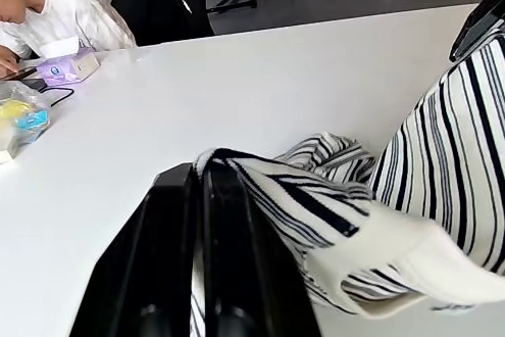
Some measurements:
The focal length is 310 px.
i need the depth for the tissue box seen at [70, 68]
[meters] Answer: 0.815 m
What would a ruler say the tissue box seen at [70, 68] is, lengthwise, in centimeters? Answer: 15.7 cm
